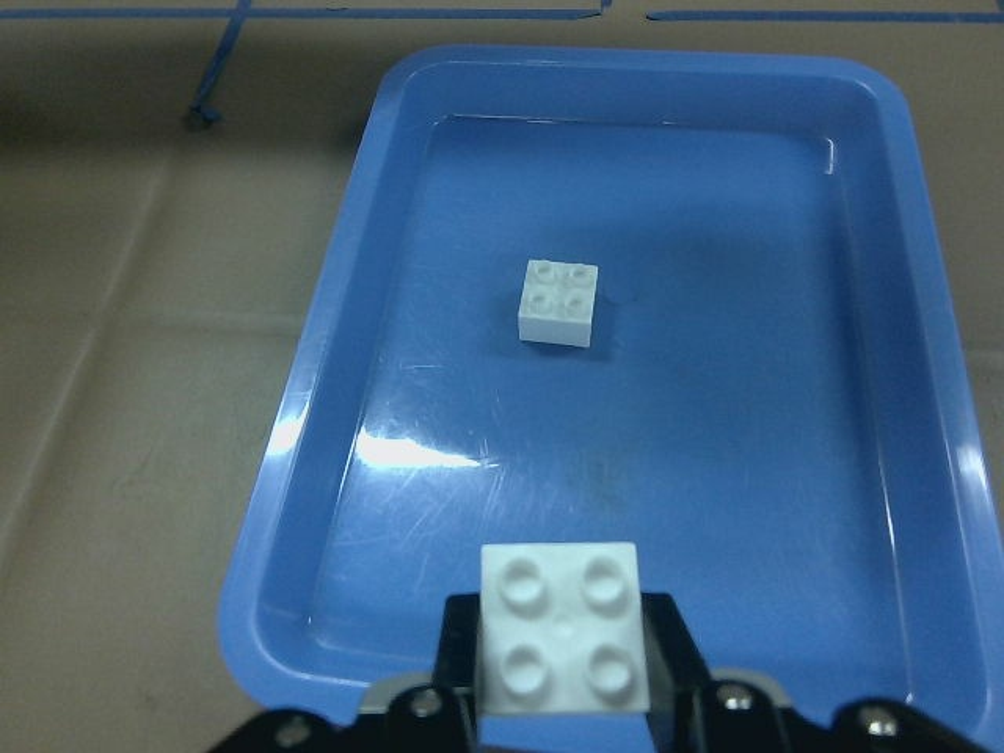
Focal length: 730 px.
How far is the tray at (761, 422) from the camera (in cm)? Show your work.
Real span: about 26.3 cm
Edges: (290, 379), (970, 403)
Apparent span = sqrt((970 - 290)^2 + (403 - 379)^2) = 680 px
Distance = focal length * real span / apparent span = 730 * 26.3 / 680 = 28.2 cm
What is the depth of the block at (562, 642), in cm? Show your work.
Real span: about 3.1 cm
Edges: (561, 545), (564, 713)
Apparent span = sqrt((564 - 561)^2 + (713 - 545)^2) = 168 px
Distance = focal length * real span / apparent span = 730 * 3.1 / 168 = 13.5 cm
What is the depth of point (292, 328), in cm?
34.5
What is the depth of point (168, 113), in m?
0.429
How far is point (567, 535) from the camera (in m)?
0.285
